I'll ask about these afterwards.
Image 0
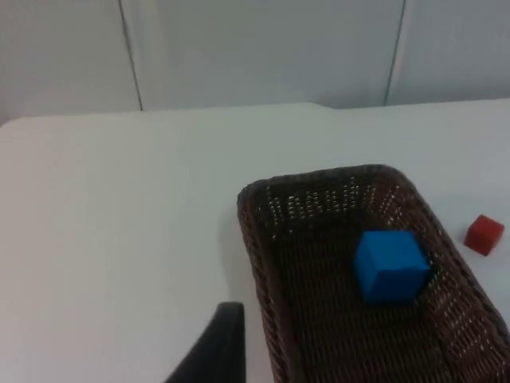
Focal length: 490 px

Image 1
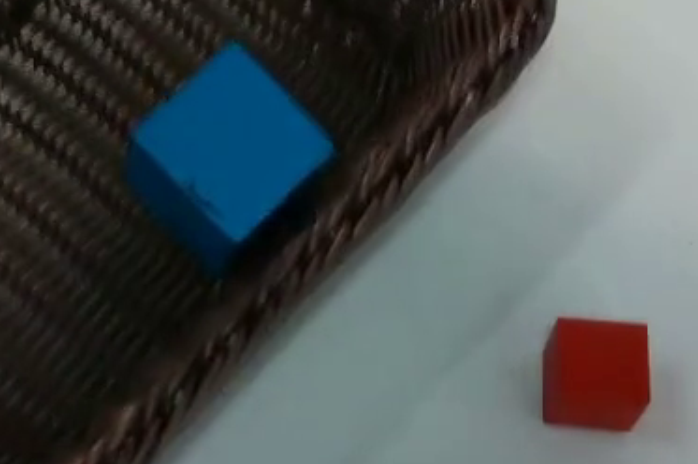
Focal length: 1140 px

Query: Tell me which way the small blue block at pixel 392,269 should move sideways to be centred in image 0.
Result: left
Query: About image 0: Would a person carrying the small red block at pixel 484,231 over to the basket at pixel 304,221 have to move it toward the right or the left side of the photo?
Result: left
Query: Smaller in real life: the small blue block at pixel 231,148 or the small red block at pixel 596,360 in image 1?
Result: small red block
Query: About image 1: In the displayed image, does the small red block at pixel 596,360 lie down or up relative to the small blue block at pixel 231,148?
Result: down
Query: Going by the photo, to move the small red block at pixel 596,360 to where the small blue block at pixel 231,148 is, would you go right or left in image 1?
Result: left
